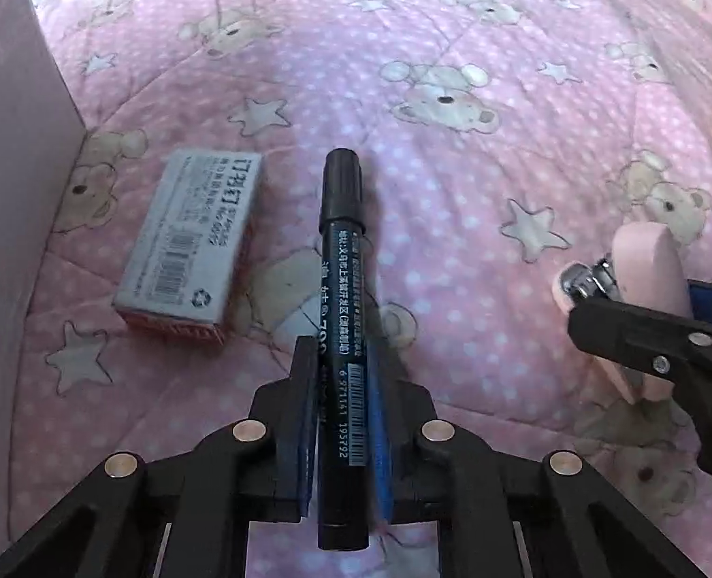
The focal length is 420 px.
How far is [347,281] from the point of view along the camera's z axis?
0.13 meters

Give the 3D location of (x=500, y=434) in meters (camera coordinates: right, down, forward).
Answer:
(0.045, 0.047, 0.122)

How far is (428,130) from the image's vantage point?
175mm

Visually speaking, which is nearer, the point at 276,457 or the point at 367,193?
the point at 276,457

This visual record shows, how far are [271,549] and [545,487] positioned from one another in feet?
0.26

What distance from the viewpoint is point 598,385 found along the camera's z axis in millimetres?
129

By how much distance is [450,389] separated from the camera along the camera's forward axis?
0.417 feet

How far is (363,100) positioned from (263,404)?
147 mm

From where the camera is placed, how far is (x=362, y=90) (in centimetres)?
18.5

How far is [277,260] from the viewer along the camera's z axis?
143 mm

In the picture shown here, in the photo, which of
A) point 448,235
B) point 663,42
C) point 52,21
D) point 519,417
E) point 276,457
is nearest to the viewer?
point 276,457

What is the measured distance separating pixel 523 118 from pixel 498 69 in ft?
0.14

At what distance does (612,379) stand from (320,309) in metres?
0.11

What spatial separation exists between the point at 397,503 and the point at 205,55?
0.745 feet

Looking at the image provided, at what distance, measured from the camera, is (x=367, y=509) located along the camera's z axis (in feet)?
0.34

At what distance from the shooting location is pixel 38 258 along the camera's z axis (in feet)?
0.43

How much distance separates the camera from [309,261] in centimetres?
14.4

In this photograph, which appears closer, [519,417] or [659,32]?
[519,417]

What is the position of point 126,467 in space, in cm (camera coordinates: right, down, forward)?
(-4.3, 3.6, 6.7)

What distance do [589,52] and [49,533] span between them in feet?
1.12

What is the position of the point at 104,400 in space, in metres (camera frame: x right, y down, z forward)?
(-0.081, 0.039, 0.117)

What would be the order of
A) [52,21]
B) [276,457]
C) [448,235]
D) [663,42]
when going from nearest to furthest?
[276,457], [448,235], [52,21], [663,42]

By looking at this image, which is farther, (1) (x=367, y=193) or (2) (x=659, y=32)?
(2) (x=659, y=32)
